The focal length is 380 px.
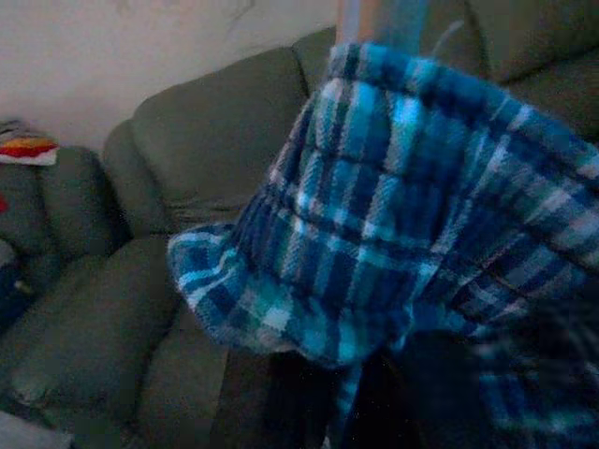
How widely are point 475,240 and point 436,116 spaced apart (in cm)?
2.4

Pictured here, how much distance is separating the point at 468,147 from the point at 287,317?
0.041 meters

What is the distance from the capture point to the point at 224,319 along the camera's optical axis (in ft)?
0.204

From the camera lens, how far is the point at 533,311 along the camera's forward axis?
72mm

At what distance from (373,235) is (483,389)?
0.036 m

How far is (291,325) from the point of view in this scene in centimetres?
6.0

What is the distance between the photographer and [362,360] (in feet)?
0.207

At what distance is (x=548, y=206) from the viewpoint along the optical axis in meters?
0.064

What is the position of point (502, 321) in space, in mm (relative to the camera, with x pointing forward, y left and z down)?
(75, -40, 19)

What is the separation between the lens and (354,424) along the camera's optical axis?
0.067 m

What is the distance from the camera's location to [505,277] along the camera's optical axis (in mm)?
72

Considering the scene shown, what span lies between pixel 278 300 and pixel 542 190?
0.158 feet

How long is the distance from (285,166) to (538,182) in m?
0.043

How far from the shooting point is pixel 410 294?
68 millimetres

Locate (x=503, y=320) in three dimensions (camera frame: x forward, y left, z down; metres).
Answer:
(0.074, -0.040, 0.019)

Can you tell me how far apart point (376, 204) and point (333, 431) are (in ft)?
0.136

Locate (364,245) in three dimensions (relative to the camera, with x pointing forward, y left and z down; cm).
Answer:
(6.3, -1.1, 0.4)

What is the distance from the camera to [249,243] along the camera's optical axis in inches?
2.73
